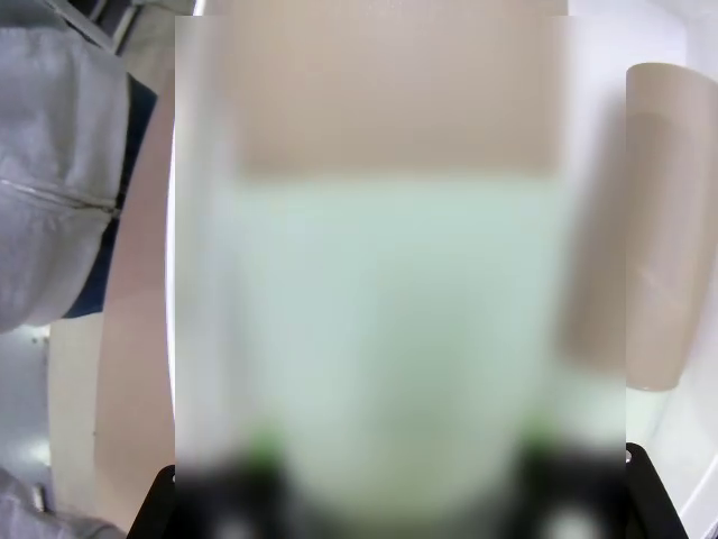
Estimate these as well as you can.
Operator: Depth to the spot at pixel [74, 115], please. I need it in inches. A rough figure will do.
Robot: 13 in.
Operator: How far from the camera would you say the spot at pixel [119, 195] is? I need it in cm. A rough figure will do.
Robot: 41 cm.
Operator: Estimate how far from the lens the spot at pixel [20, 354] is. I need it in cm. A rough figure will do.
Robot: 141 cm.
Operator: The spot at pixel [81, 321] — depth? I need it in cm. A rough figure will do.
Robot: 137 cm.
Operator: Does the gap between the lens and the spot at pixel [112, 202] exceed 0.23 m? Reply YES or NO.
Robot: YES.
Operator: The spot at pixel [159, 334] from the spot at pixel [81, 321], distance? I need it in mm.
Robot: 1376 mm.
